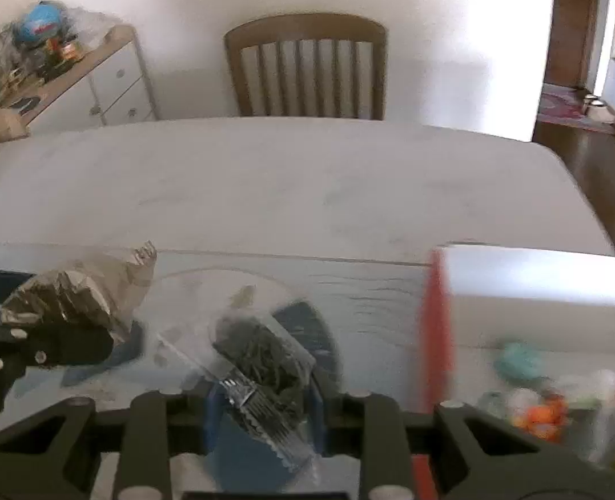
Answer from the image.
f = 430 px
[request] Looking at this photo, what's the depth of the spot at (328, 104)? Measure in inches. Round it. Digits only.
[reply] 49
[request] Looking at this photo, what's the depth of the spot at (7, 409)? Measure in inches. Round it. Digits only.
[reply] 12
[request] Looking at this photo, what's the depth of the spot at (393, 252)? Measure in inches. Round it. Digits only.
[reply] 17
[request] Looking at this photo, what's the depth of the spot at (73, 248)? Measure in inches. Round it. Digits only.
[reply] 18
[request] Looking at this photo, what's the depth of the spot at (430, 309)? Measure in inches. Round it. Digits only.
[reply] 11
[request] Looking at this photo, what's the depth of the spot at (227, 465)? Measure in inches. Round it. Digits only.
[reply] 11
